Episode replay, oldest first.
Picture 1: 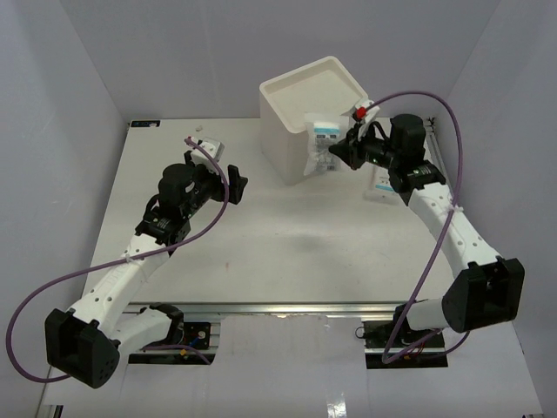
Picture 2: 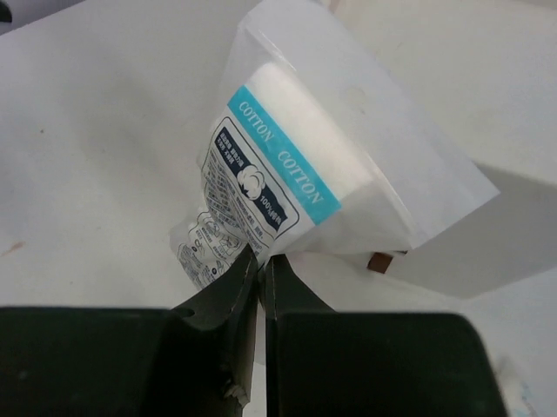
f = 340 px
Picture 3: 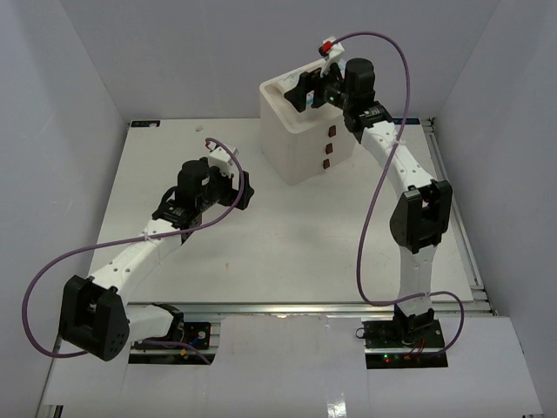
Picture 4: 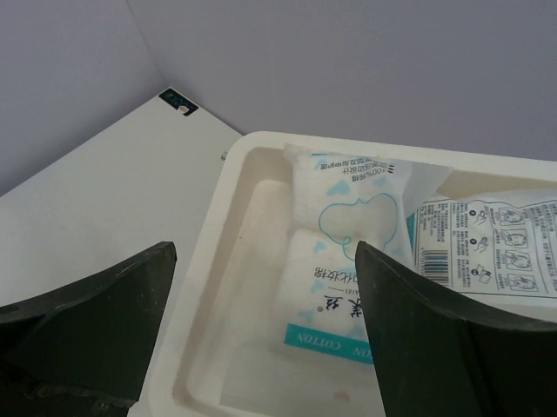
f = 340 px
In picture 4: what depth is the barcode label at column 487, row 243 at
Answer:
Maybe 18.0 cm.
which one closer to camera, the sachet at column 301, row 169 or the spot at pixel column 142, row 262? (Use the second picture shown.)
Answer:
The sachet at column 301, row 169, by the look of it.
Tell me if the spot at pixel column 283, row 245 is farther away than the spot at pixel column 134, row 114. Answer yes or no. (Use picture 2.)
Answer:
No.
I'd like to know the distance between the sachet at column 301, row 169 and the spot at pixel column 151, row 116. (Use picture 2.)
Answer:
That's roughly 48.6 cm.
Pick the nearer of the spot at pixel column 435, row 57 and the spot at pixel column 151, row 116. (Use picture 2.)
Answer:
The spot at pixel column 435, row 57 is in front.
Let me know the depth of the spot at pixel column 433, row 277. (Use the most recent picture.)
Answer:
About 17.9 cm from the camera.
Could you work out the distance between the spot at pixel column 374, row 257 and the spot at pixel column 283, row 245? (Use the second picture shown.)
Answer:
My estimate is 28.4 cm.
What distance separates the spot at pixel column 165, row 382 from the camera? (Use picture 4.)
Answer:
Close to 18.6 cm.
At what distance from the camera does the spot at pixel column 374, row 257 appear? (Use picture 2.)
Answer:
Estimated at 38.1 cm.
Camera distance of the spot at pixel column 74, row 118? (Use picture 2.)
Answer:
Roughly 53.0 cm.
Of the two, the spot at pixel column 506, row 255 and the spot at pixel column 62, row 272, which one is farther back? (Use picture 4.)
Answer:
The spot at pixel column 62, row 272 is further.
